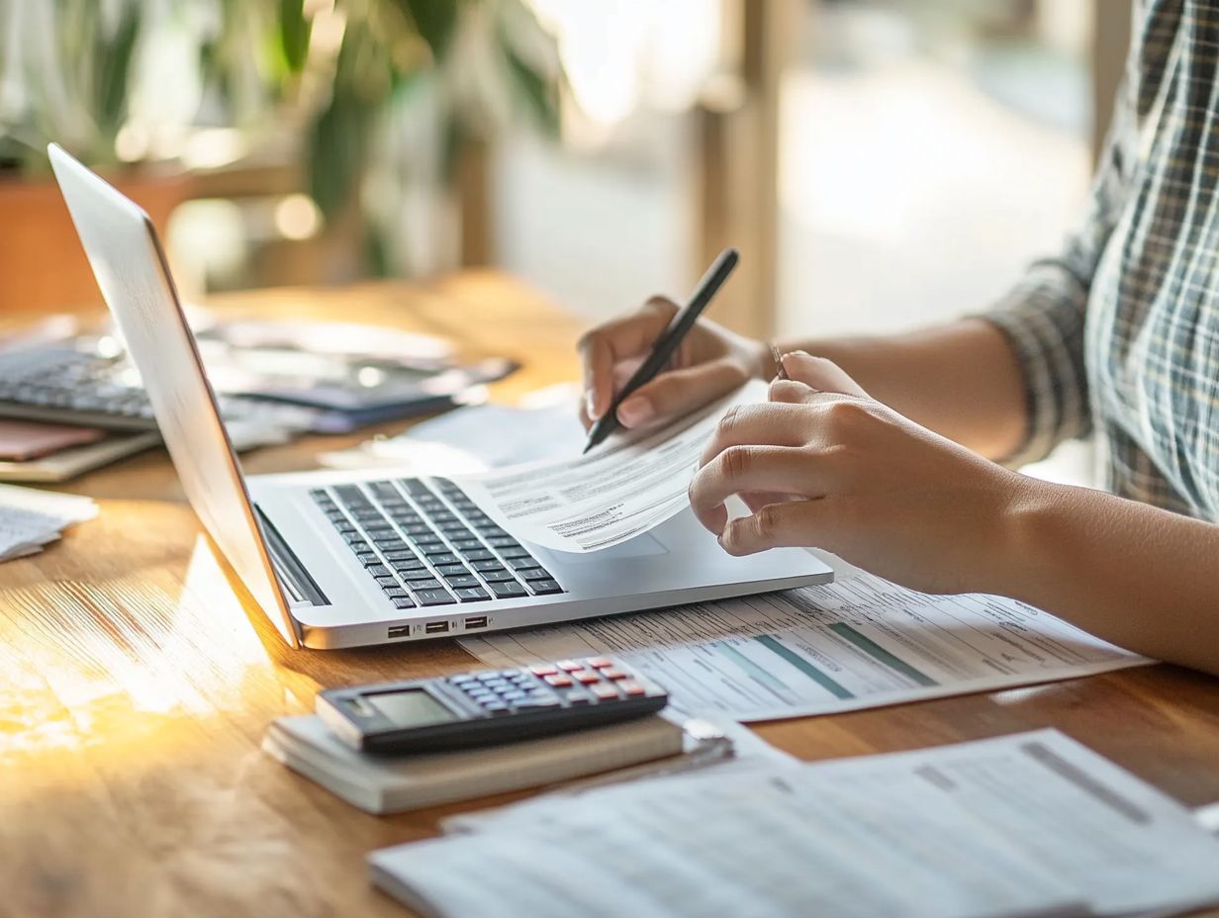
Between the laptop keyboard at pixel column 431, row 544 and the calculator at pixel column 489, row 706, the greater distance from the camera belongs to the laptop keyboard.
